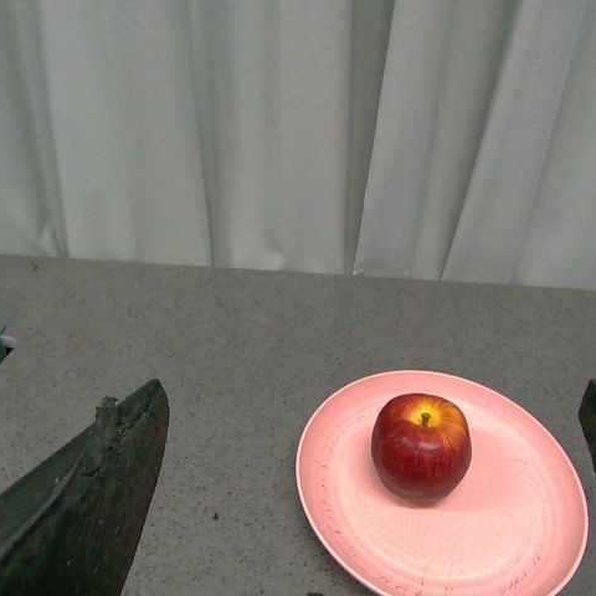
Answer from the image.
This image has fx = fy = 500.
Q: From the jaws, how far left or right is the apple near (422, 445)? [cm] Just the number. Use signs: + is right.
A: 6.2
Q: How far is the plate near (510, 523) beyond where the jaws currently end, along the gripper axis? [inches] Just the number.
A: 6.6
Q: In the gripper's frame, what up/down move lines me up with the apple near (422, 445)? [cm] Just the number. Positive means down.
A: 19.7
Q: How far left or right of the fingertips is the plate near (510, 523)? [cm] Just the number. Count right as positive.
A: 13.6
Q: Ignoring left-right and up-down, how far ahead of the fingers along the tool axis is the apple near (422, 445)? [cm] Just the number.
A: 17.8
